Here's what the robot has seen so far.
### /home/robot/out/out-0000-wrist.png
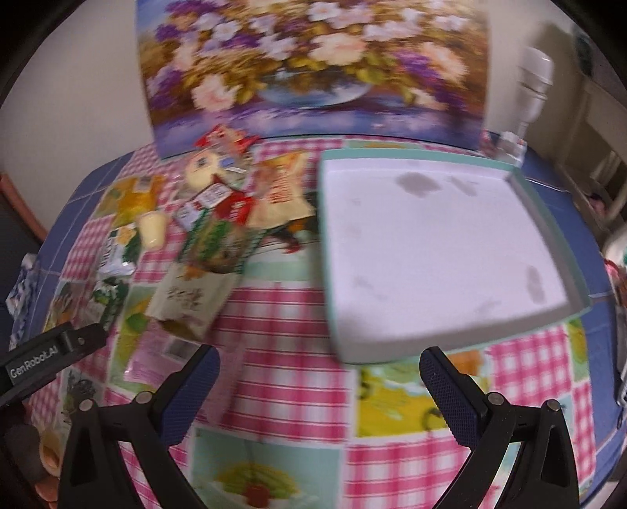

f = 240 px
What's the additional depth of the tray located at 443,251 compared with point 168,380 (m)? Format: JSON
{"answer_m": 0.136}
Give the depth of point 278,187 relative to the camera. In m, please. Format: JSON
{"answer_m": 0.215}
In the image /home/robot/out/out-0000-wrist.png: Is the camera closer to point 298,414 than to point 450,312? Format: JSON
{"answer": true}
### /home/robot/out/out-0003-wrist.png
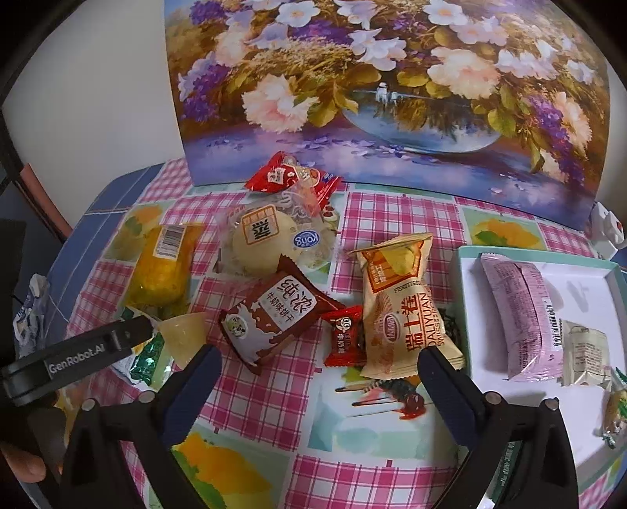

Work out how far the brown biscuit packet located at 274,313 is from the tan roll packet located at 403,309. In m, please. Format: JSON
{"answer_m": 0.084}
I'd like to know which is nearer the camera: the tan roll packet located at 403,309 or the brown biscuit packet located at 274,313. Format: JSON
{"answer": "tan roll packet"}
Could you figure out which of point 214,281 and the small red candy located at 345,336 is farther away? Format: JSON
{"answer": "point 214,281"}
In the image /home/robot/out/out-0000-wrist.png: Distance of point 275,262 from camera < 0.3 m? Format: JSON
{"answer": true}
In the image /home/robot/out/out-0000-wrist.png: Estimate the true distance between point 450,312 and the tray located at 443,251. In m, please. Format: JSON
{"answer_m": 0.062}
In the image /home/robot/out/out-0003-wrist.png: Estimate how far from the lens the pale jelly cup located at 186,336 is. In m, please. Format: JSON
{"answer_m": 0.151}
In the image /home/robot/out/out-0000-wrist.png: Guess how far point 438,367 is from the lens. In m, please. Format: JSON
{"answer_m": 0.083}
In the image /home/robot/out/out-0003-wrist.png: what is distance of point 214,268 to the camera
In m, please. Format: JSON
{"answer_m": 0.219}
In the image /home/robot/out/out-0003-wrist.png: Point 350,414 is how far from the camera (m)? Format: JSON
{"answer_m": 0.139}
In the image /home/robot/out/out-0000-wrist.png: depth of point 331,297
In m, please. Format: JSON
{"answer_m": 0.168}
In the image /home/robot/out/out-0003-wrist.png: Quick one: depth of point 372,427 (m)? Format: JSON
{"answer_m": 0.132}
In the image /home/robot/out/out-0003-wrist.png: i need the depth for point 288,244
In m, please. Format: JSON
{"answer_m": 0.176}
